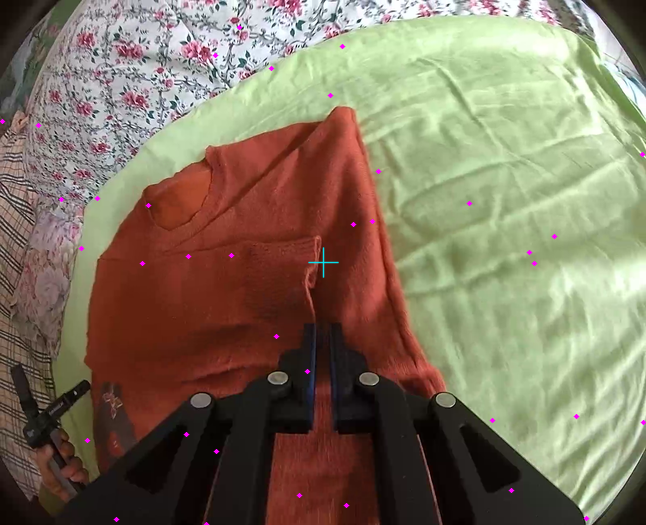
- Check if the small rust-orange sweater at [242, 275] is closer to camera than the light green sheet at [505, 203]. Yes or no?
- No
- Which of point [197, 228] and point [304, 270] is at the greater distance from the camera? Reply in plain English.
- That would be point [197, 228].
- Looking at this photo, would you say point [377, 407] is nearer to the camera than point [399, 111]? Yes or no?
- Yes
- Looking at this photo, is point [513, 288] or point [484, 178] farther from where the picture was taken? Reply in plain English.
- Farther: point [484, 178]
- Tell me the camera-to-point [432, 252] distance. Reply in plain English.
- 5.3 inches from the camera.
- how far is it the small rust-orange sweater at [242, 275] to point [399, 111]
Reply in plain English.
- Around 7.4 inches, point to point.
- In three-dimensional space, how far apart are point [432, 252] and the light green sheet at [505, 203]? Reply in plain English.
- The distance is about 2.4 inches.
